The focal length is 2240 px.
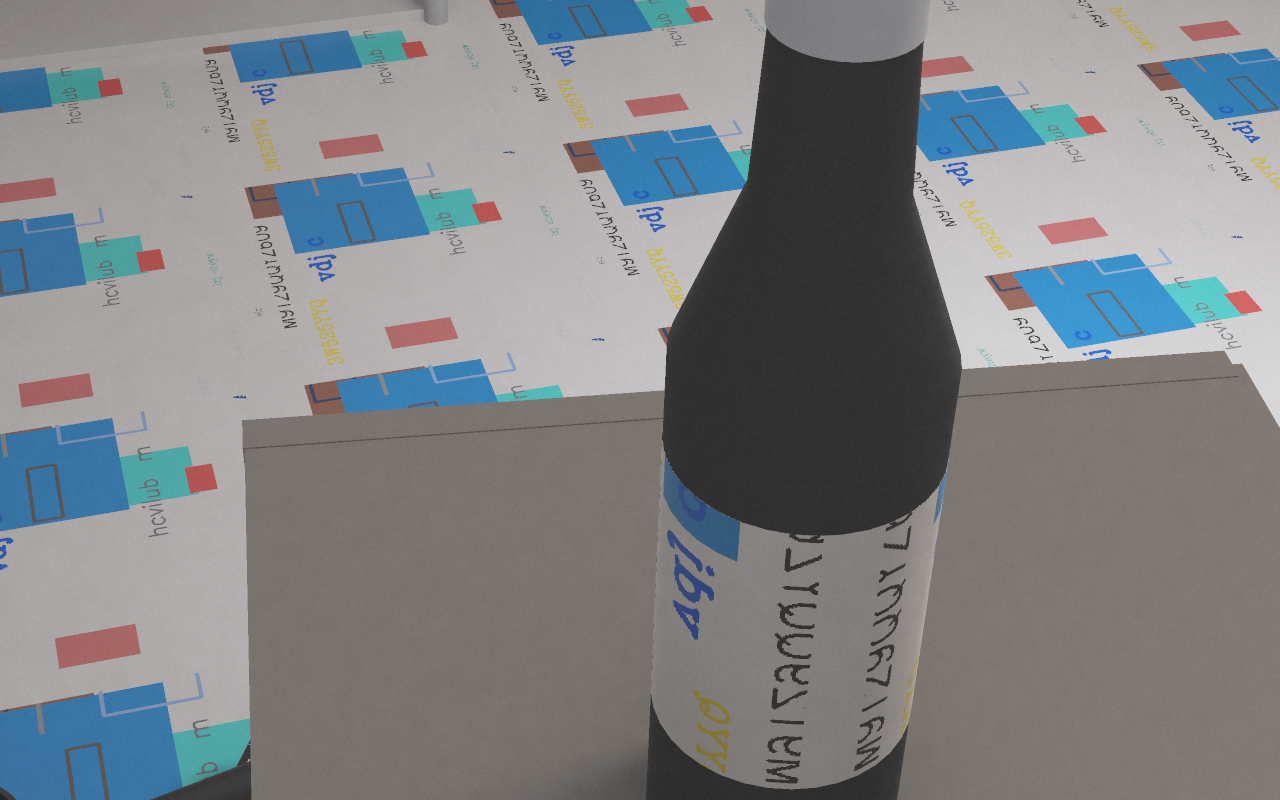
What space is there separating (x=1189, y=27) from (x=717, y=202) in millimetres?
530

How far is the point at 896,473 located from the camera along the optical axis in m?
0.441

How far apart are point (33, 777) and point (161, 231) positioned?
55.5cm

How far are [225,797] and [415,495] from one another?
22.14 inches

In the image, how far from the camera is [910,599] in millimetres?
471

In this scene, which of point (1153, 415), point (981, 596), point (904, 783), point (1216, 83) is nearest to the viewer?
point (904, 783)

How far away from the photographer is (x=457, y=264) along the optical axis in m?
1.696

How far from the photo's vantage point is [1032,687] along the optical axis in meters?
0.574

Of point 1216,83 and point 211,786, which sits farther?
point 1216,83

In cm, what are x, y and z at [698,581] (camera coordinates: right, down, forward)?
(1.2, 3.8, 46.6)

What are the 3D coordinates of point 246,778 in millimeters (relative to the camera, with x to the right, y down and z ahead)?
(-201, 193, 1141)

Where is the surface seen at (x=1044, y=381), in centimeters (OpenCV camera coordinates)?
(12.2, -0.6, 67.3)

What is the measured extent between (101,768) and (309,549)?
29.21 inches

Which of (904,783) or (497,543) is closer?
(904,783)

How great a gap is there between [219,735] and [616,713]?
0.800 metres

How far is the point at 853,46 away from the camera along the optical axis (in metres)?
0.393

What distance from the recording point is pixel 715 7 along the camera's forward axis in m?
2.020

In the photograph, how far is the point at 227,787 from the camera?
113.9cm

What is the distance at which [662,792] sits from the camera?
0.517 meters

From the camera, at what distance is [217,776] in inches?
45.08

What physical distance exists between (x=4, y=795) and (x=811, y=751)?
0.771 metres

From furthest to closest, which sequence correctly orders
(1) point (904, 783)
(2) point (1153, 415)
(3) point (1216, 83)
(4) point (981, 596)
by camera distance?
(3) point (1216, 83) > (2) point (1153, 415) > (4) point (981, 596) > (1) point (904, 783)
